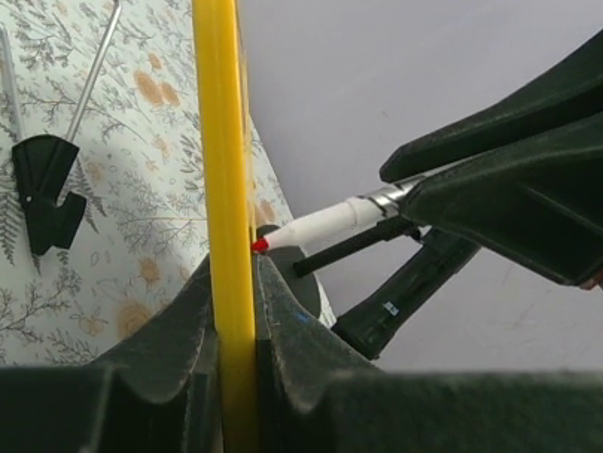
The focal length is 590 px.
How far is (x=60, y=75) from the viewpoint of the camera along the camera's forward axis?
417 mm

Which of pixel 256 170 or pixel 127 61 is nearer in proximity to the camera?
pixel 127 61

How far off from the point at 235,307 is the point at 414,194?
106mm

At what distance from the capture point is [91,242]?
0.37 metres

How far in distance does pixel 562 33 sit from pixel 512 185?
1.907 ft

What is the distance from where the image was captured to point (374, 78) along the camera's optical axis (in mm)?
767

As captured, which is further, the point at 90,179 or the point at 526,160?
the point at 90,179

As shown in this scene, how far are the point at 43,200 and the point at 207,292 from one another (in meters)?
0.24

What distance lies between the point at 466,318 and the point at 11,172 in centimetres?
54.0

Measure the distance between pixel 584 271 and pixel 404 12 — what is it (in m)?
0.61

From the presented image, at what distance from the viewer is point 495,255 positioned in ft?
2.29

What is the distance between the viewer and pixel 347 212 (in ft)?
0.61

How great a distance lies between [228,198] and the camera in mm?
88

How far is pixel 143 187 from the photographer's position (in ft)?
1.49

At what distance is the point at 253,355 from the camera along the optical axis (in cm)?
9.3

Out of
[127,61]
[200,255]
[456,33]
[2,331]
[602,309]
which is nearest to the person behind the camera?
[2,331]

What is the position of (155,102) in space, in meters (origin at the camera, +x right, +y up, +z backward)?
(-0.138, 0.118, -0.538)

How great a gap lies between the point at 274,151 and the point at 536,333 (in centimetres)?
39.6

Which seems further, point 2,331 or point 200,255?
point 200,255

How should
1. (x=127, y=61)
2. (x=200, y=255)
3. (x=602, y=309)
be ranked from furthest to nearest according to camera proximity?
(x=602, y=309), (x=127, y=61), (x=200, y=255)

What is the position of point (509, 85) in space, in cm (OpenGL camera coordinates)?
(24.3, 16.5, -70.0)

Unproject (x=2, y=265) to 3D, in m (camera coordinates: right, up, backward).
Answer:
(-0.157, -0.021, -0.293)

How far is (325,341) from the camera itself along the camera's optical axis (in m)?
0.09
